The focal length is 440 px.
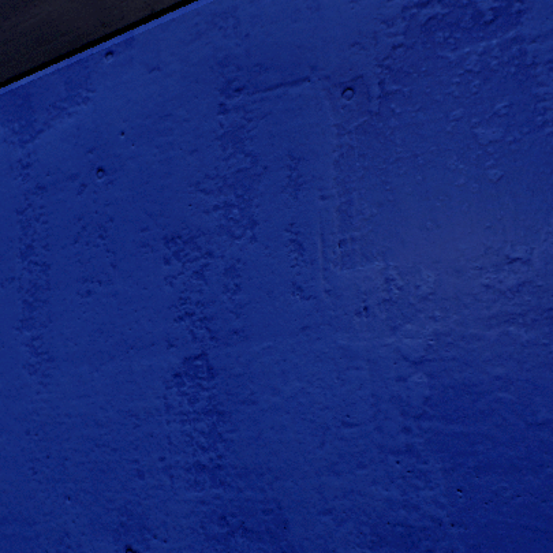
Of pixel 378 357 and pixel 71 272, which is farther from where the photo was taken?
pixel 71 272

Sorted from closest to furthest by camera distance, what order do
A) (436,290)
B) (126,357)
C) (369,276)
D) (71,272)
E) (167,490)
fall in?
1. (436,290)
2. (369,276)
3. (167,490)
4. (126,357)
5. (71,272)

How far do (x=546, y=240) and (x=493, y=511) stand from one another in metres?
0.78

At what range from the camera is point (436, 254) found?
1.33m

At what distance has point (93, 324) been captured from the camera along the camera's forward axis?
70.7 inches

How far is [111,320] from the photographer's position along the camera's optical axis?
5.79ft

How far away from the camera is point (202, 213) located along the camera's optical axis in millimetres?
1676

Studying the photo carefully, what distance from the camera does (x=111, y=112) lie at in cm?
192

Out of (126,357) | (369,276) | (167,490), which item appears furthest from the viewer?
(126,357)

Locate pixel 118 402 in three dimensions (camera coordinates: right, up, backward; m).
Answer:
(-0.62, -0.50, -1.69)

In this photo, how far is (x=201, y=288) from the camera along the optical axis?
5.34 ft

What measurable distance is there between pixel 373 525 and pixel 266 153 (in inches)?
50.8

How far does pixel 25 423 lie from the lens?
1859 millimetres

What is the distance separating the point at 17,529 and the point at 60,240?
125 cm

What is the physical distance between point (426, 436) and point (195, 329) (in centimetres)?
88

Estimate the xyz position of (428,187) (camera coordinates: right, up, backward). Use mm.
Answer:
(469, 264, -1378)

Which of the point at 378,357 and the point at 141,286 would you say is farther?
the point at 141,286

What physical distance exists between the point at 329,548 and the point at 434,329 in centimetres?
77

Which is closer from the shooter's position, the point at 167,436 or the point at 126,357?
the point at 167,436

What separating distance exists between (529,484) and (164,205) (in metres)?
1.54

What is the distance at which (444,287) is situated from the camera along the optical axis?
4.29 feet

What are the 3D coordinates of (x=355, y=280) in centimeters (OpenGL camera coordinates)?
(26, -2, -142)

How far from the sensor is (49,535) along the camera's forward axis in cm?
172
